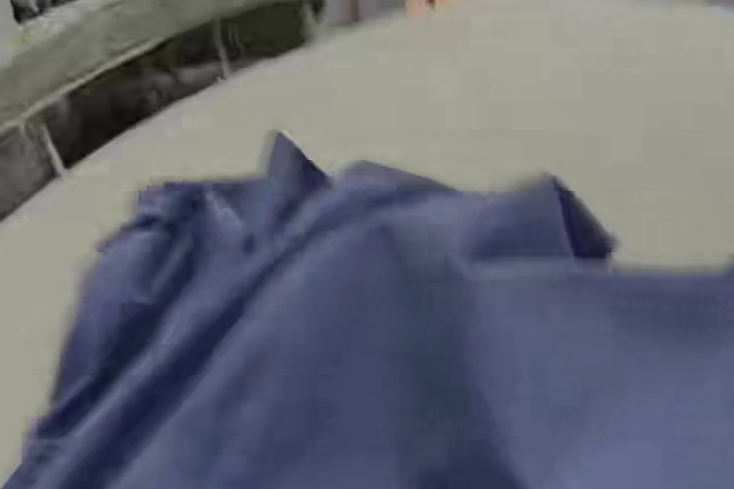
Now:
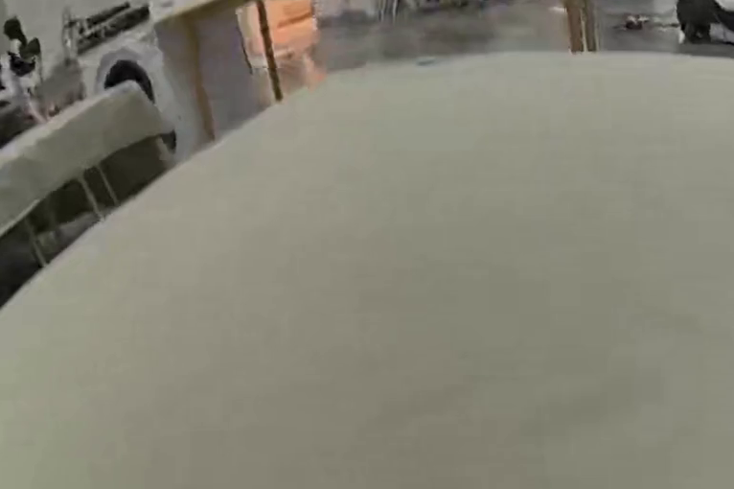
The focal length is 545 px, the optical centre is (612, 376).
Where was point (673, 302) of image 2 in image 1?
out of view
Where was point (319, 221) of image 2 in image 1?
[577, 140]
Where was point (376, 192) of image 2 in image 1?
[642, 125]
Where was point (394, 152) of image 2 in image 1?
[645, 83]
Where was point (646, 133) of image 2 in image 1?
out of view
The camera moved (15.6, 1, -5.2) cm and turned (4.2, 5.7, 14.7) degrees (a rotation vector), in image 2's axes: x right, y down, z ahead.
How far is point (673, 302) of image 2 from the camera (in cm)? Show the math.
In image 1: out of view, so can't triangulate
Depth by eye: about 31.5 cm
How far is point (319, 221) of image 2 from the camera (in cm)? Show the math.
In image 1: (577, 140)
Lens distortion: too large to triangulate
Depth by eye: about 41.9 cm
